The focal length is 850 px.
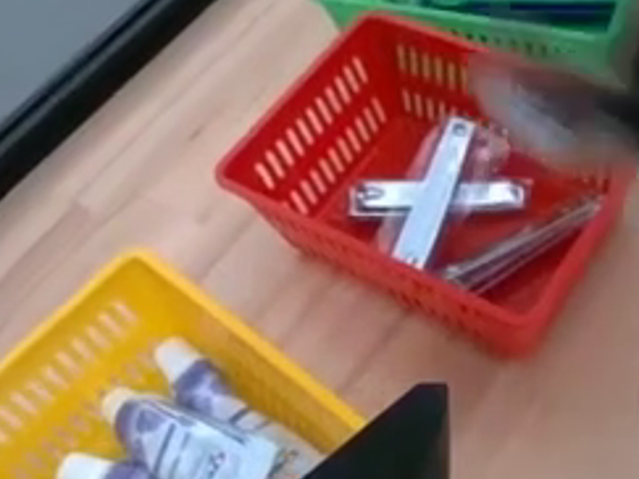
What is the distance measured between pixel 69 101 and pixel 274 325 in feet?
0.604

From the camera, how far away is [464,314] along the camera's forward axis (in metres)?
0.315

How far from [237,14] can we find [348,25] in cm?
14.0

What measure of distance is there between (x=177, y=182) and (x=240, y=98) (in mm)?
60

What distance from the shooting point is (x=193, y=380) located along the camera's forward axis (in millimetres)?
340

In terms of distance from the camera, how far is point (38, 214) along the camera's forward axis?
17.93 inches

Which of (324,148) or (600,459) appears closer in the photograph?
(600,459)

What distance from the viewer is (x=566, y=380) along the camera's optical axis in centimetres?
32.5

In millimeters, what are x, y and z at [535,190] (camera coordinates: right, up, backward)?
(98, 22, -378)

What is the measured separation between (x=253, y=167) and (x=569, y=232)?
5.34 inches

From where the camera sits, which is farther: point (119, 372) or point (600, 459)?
point (119, 372)

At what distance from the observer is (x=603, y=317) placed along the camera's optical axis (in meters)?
0.337

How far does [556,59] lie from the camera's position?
0.368 metres

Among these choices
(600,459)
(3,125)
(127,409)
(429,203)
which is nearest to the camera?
(600,459)

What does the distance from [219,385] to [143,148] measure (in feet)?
0.570

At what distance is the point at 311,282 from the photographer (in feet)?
1.267

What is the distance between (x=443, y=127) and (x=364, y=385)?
0.401 feet

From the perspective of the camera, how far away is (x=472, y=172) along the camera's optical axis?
0.377 m

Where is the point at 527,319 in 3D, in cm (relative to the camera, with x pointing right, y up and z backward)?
(7.1, -2.7, -28.3)

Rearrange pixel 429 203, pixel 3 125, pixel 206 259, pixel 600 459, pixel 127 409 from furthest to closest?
pixel 3 125
pixel 206 259
pixel 429 203
pixel 127 409
pixel 600 459

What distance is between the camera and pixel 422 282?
0.311 m

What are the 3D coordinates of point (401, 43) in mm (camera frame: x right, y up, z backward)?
(39, 90, -396)

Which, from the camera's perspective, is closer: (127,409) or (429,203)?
(127,409)
